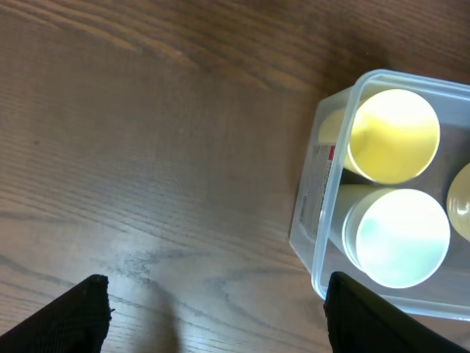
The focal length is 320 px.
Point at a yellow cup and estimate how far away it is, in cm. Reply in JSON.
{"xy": [395, 135], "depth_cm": 29.0}
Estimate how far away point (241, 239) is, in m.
0.34
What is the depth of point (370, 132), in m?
0.32
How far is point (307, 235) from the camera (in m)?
0.29
